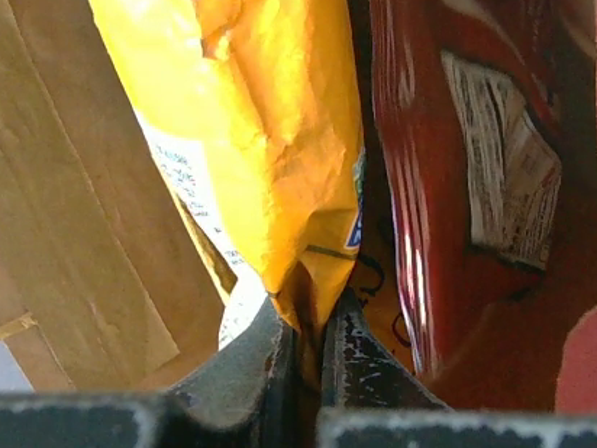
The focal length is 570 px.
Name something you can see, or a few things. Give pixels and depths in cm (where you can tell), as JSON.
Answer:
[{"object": "red chip bag", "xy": [506, 137]}, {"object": "orange chip bag", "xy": [232, 48], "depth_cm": 8.8}]

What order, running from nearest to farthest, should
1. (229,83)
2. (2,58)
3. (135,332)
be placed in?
(229,83), (2,58), (135,332)

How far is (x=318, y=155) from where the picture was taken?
0.098 meters

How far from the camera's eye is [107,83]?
223 millimetres

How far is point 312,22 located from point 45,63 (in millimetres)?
152

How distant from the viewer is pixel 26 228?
0.199m

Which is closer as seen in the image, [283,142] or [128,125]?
[283,142]

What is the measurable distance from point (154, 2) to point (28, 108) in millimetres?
135

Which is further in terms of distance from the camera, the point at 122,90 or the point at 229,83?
the point at 122,90

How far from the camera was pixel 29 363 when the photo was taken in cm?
19.5

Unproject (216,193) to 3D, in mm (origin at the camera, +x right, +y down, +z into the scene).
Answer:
(-14, -5, 101)

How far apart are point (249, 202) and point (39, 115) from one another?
0.139m

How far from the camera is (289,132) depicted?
0.094m

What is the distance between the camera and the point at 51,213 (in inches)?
8.08

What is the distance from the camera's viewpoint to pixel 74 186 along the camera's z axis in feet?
0.695

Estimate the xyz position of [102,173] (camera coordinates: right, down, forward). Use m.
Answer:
(-0.073, -0.019, 0.219)

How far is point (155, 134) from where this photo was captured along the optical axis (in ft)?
0.342
